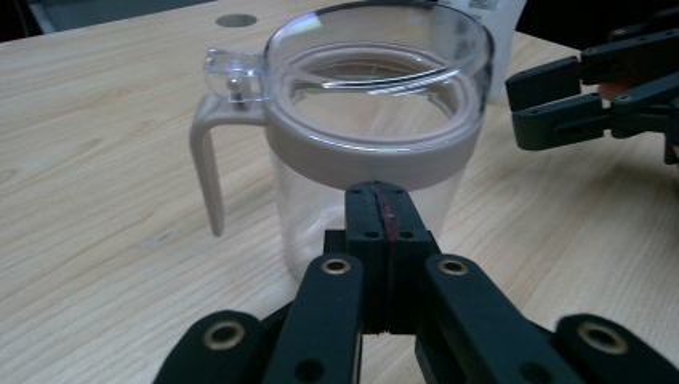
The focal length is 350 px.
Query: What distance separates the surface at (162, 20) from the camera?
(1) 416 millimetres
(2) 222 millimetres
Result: (1) 416 millimetres
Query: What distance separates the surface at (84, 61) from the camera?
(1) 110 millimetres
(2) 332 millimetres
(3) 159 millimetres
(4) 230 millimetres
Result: (2) 332 millimetres
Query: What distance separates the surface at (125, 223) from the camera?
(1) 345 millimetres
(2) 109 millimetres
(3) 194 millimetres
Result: (3) 194 millimetres
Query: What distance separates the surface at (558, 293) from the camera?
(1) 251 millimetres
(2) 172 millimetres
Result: (2) 172 millimetres
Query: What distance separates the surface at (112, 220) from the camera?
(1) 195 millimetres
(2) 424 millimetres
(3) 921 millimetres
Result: (1) 195 millimetres
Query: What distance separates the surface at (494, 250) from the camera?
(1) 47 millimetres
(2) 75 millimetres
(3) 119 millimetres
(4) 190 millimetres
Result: (4) 190 millimetres
